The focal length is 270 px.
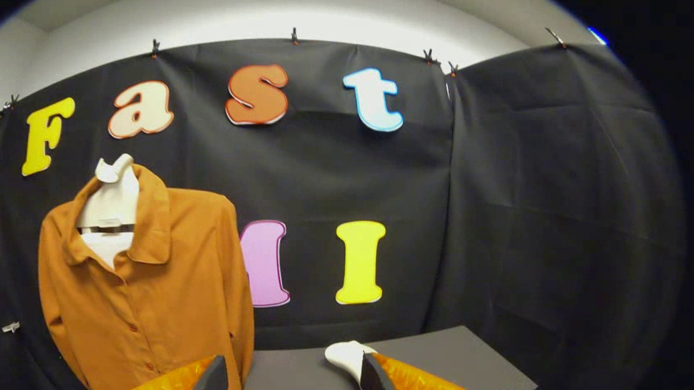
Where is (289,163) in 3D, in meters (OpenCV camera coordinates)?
(-0.167, -0.110, 0.796)

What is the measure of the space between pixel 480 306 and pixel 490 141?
0.675 metres

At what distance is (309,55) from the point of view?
83.5cm

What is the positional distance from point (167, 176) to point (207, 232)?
1.519 feet

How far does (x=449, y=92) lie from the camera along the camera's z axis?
39.19 inches

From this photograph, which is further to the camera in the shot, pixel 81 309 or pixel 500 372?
pixel 500 372

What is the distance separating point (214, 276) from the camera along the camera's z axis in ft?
1.149

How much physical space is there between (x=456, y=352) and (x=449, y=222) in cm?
58.7

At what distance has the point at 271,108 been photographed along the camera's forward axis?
781 mm

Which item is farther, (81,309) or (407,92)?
(407,92)

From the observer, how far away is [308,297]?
2.672 ft

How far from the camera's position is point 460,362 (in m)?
0.418

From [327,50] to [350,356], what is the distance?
1038mm

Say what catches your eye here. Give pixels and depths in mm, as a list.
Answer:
- white mannequin form (113, 200): 327 mm
- orange shirt (156, 301): 313 mm

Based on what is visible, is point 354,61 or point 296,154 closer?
point 296,154

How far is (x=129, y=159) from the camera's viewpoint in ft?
1.137

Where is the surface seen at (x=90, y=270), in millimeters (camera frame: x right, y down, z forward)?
(-409, 118, 278)

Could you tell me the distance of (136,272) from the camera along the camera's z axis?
0.307 meters
